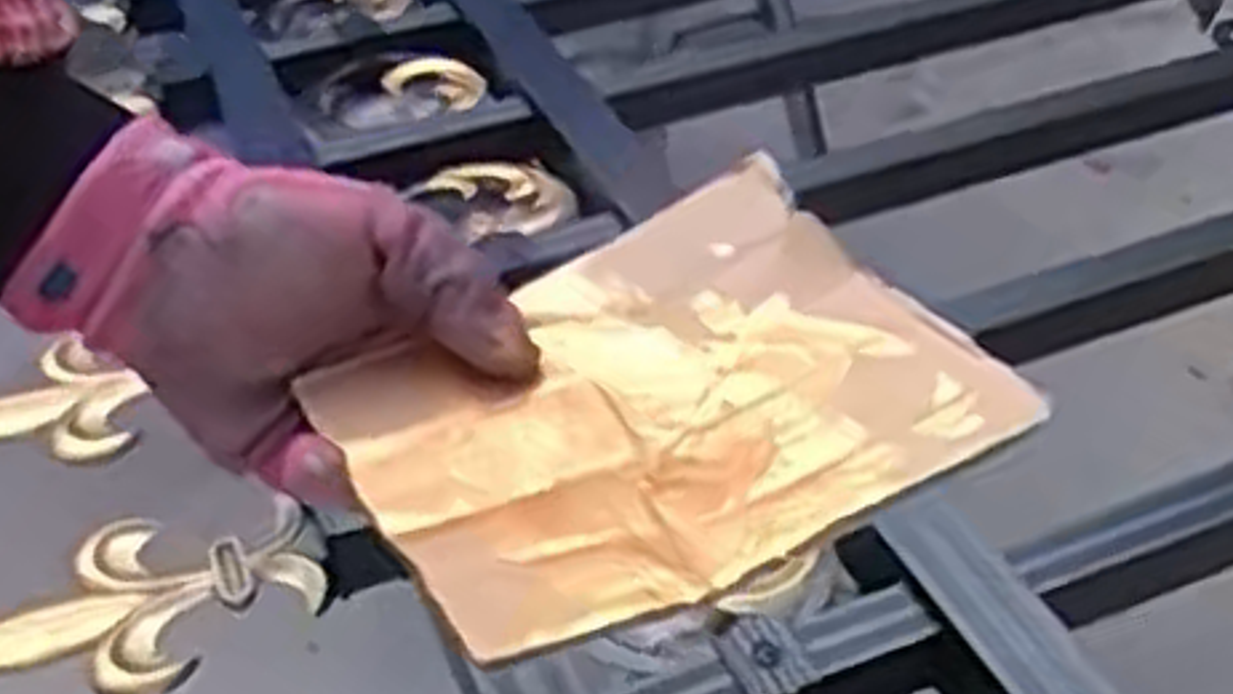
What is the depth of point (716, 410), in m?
0.404
